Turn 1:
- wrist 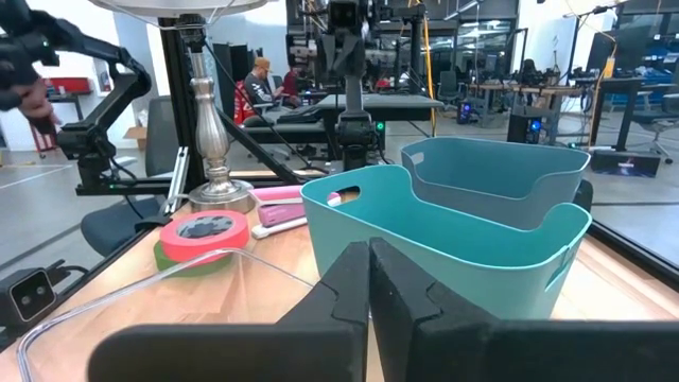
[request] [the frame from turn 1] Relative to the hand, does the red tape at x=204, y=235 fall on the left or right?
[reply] left
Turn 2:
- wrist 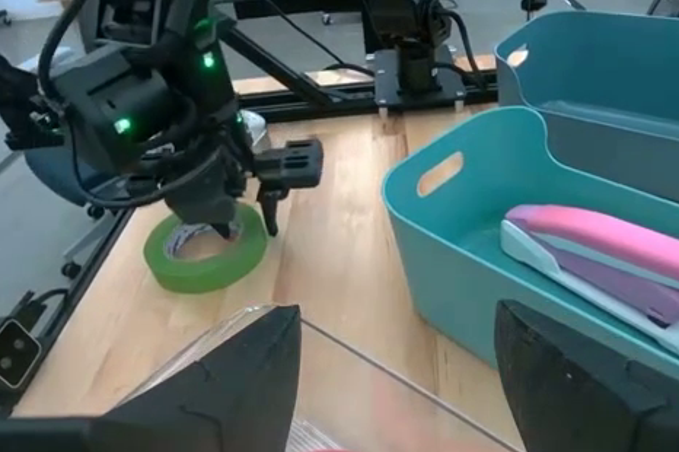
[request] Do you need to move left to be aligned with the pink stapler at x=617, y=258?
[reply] no
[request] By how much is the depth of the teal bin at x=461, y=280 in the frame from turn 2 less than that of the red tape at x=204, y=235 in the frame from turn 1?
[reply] 6.5 inches
